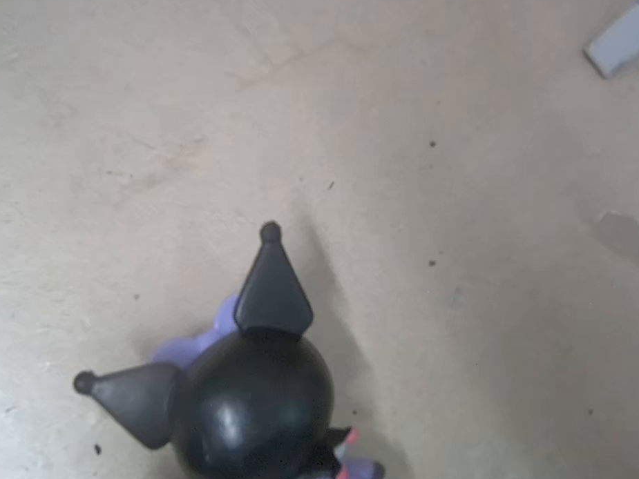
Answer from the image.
**Which one is more distant from the lens: the spot at (623,182) or the black-and-purple toy near (251,415)?**
The spot at (623,182)

**How far back from the lens is the spot at (309,472)? Round it.**
Around 9 centimetres

**Checking: how far is the spot at (531,402) from my camera right now? Round it.**
Around 14 centimetres

**What's the depth to the spot at (515,419)? Round it.**
Around 13 centimetres

**Tell me whether the spot at (581,131) is closer to the camera than the spot at (252,144). True or false?**
False

**Estimate the camera's range to the spot at (541,258). Round it.**
Around 15 centimetres

